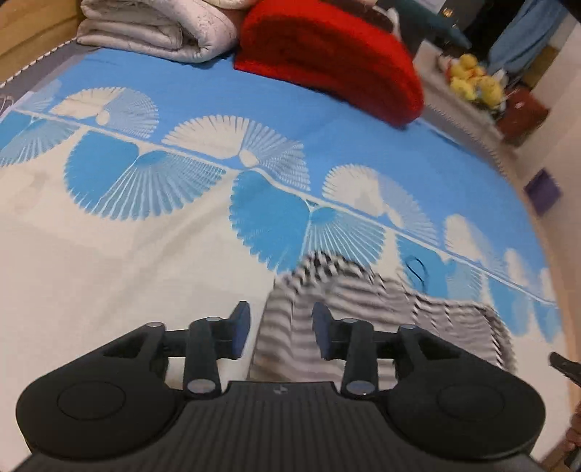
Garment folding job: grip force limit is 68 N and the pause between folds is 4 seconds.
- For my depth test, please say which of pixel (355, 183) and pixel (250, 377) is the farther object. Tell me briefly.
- That would be pixel (355, 183).
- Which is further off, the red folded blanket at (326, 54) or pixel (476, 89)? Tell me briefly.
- Looks like pixel (476, 89).
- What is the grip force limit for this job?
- The grip force limit is 68 N.
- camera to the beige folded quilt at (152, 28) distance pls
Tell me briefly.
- About 492 millimetres from the camera.
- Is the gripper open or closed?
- The gripper is open.
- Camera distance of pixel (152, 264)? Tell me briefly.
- It's roughly 291 millimetres from the lens.
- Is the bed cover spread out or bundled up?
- Spread out
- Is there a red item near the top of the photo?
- Yes, there is a red item near the top.
